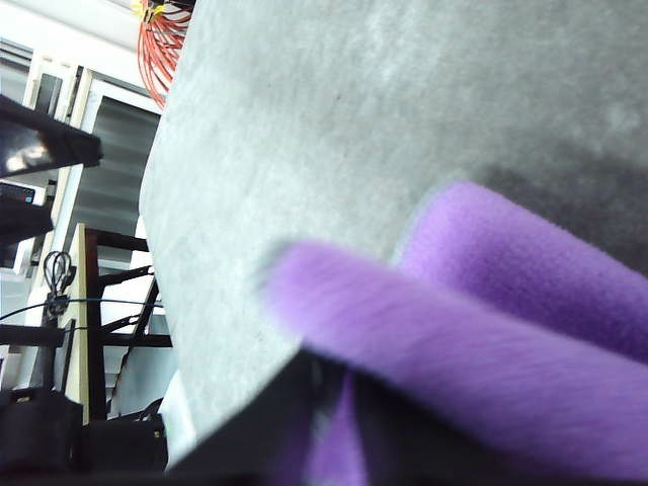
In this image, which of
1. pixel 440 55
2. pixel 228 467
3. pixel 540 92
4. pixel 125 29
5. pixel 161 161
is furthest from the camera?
pixel 125 29

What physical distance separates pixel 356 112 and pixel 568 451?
0.198 m

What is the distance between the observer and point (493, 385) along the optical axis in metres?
0.080

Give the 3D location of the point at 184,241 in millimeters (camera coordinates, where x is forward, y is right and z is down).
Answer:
(446, -144, 0)

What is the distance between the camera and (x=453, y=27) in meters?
0.196

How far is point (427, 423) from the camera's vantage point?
0.263 ft

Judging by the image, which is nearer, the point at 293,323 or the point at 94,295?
the point at 293,323

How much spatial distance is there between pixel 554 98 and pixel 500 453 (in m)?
0.119

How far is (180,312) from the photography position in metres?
0.420

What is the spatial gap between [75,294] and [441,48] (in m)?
1.069

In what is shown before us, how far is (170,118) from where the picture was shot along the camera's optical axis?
1.915 feet

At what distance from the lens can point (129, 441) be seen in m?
0.380

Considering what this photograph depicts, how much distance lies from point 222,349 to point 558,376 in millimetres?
283

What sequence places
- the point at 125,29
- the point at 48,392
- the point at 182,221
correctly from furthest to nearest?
the point at 125,29
the point at 182,221
the point at 48,392

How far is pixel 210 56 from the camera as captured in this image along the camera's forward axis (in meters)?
0.489

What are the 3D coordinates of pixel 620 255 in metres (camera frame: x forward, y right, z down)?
(0.126, 0.079, 0.004)

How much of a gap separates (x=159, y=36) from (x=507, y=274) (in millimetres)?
1673

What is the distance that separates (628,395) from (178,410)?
368 mm

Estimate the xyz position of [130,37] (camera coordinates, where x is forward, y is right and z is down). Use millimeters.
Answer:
(1981, -871, -876)

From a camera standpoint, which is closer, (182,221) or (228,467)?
(228,467)

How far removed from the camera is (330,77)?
273mm

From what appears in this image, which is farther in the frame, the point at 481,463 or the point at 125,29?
the point at 125,29

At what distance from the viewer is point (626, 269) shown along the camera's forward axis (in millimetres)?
117
